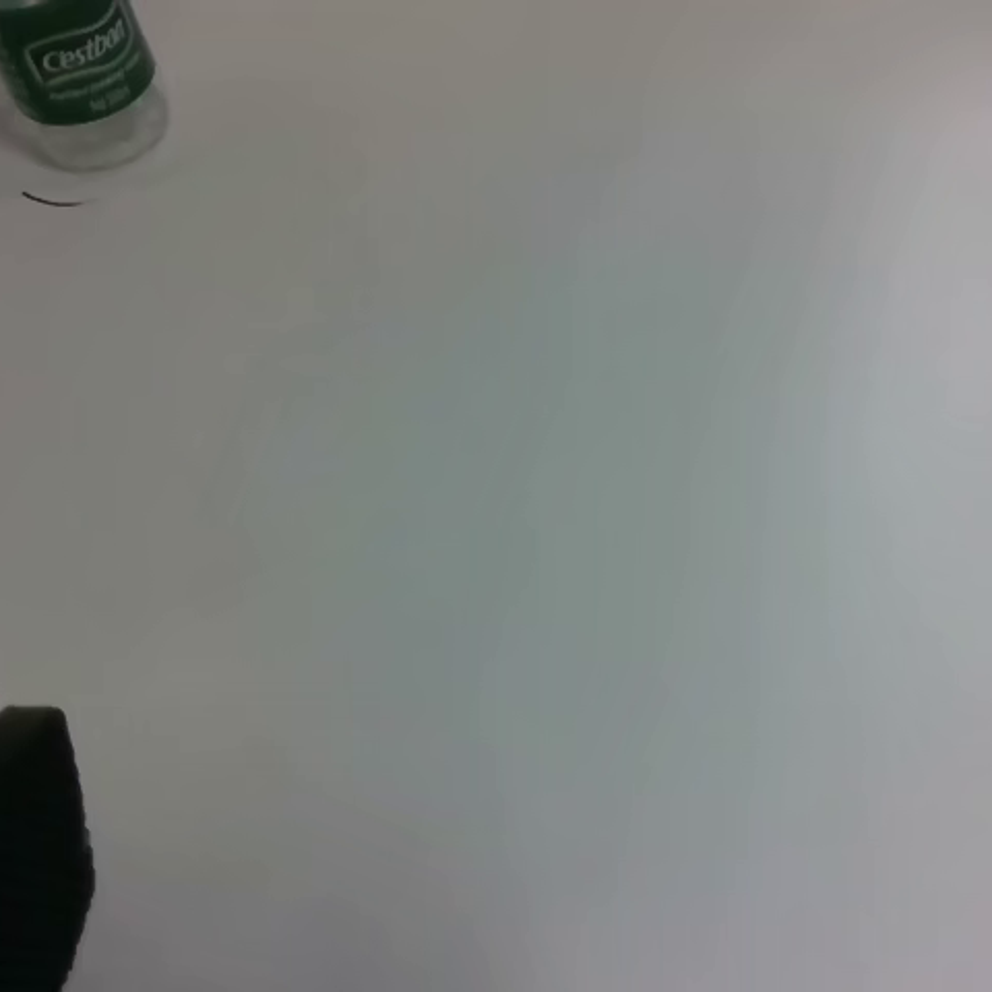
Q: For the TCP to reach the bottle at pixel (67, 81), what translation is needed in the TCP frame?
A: 6.9 inches to the left, 1.4 inches up and 15.2 inches forward to reach the bottle at pixel (67, 81).
